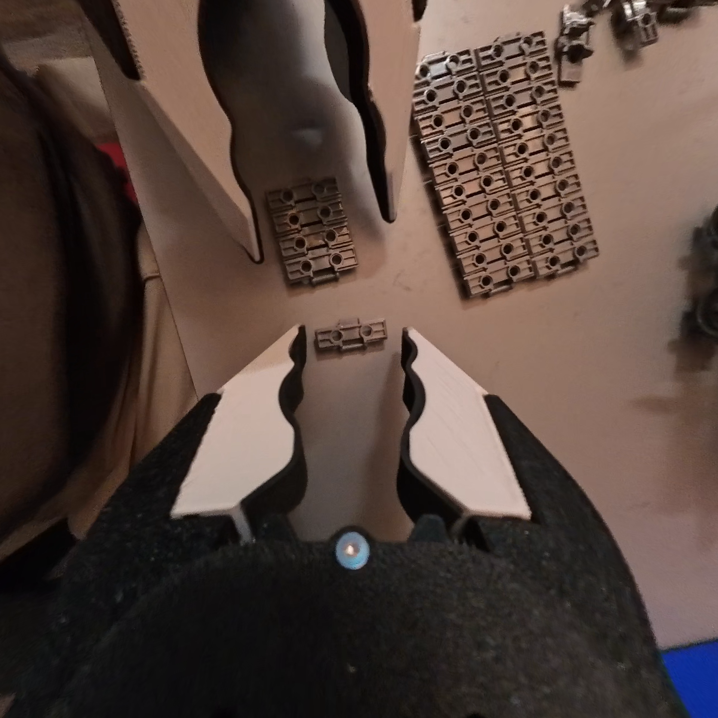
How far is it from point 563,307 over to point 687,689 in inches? 8.9
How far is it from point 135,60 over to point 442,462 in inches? 5.4
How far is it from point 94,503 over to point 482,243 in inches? 13.5
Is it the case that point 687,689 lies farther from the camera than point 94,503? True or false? false
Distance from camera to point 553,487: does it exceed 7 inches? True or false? false
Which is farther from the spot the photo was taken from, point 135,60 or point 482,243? point 482,243
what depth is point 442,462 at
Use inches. 2.8
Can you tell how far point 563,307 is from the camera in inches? 6.8
